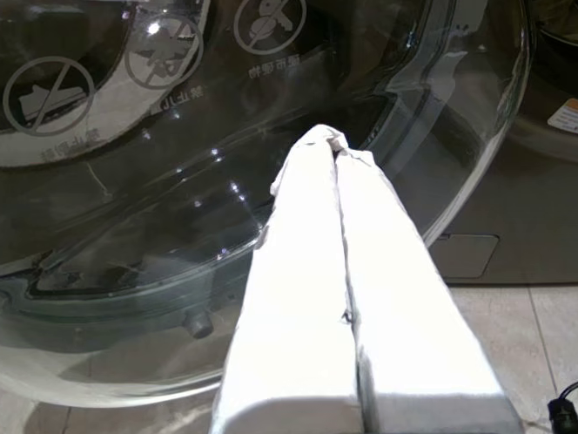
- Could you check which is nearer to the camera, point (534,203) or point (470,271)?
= point (534,203)
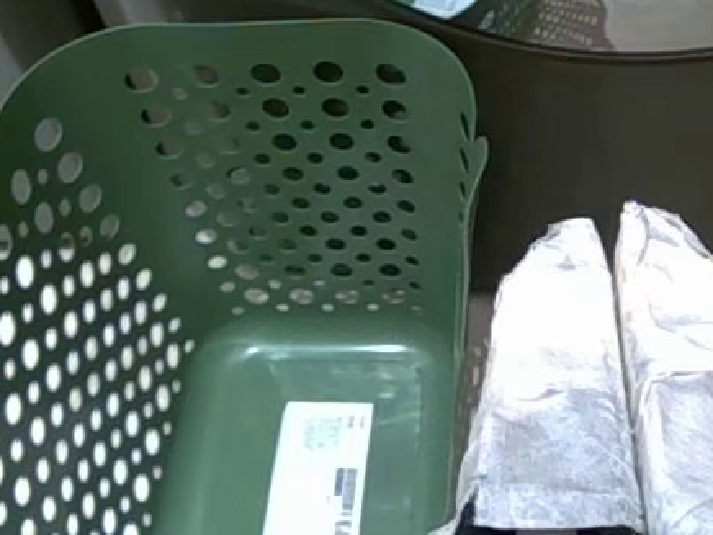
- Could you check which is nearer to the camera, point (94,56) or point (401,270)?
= point (94,56)
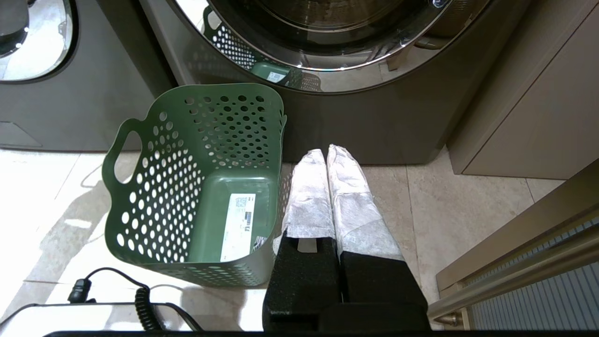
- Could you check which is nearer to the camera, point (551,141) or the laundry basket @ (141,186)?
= laundry basket @ (141,186)
